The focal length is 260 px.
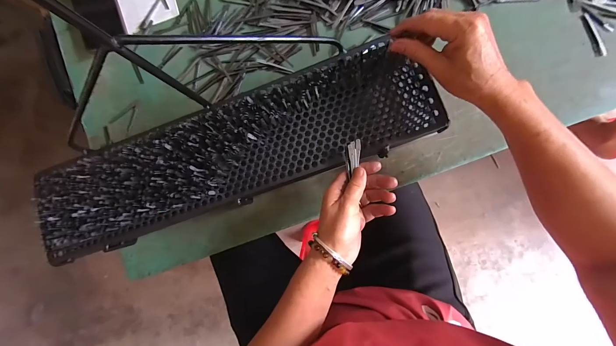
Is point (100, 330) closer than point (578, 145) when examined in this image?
No

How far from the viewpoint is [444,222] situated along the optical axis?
38.04 inches

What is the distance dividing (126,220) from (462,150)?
1.662 feet

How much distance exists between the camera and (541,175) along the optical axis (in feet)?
0.925

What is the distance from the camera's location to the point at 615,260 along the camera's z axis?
0.839 ft

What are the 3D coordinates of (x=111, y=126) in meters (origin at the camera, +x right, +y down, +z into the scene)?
(-0.352, -0.084, 0.474)

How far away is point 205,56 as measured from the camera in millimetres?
462

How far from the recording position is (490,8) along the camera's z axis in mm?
409

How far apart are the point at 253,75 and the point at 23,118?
1304 millimetres

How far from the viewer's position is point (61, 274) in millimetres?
1108

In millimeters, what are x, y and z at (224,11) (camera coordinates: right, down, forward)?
(-146, -282, 460)

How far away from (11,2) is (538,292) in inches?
88.24

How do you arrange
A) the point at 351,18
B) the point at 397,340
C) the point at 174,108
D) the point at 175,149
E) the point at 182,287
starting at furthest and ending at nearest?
the point at 182,287 → the point at 174,108 → the point at 351,18 → the point at 175,149 → the point at 397,340

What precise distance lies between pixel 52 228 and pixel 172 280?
2.647 ft

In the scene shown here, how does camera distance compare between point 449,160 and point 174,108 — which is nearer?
point 449,160

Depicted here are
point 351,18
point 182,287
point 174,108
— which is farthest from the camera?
point 182,287

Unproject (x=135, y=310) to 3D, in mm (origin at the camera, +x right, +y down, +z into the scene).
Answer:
(-698, 555, 1064)

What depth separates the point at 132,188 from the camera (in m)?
0.369

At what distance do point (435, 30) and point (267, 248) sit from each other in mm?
444

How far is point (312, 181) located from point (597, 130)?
1015 mm

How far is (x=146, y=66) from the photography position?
26.9 cm

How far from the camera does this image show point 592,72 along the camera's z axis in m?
0.385
